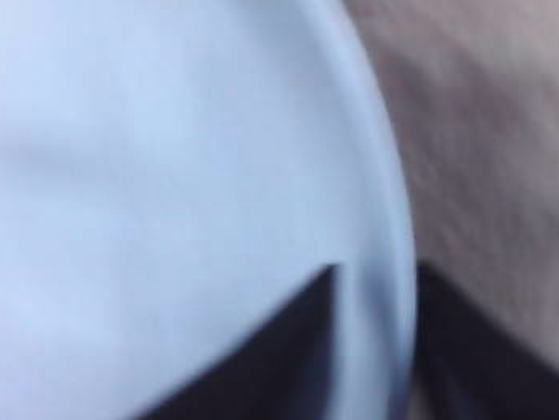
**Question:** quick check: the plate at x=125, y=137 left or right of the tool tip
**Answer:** Should be left.

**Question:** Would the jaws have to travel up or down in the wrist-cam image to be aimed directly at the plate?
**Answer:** Go up.

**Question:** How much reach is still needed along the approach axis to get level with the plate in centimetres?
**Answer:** 3.6cm forward.

